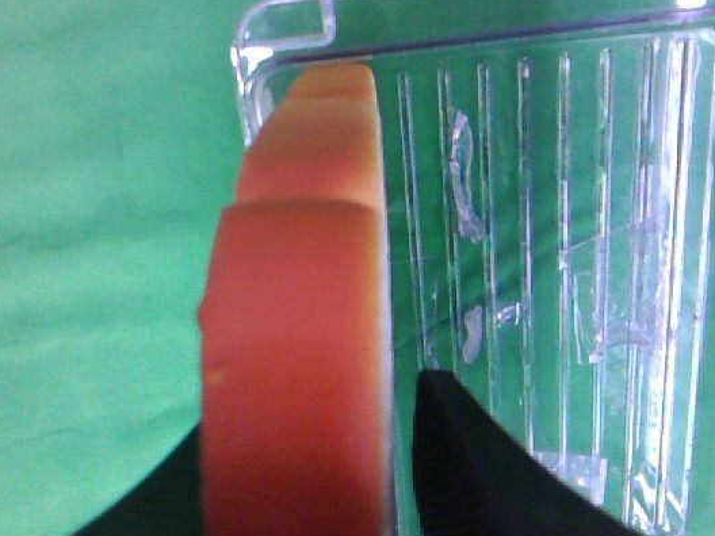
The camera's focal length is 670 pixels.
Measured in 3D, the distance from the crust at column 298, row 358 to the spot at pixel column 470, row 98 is 5.5 inches.
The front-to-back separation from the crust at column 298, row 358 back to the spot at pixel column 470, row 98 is 4.8 inches.
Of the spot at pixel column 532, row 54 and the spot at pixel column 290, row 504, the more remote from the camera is the spot at pixel column 532, row 54.
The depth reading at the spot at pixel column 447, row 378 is 4.6 inches.
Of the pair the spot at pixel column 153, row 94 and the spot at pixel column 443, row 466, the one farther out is the spot at pixel column 153, row 94.
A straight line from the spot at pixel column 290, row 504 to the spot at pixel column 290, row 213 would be 1.2 inches long.
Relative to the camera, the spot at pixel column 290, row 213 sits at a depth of 2.8 inches.
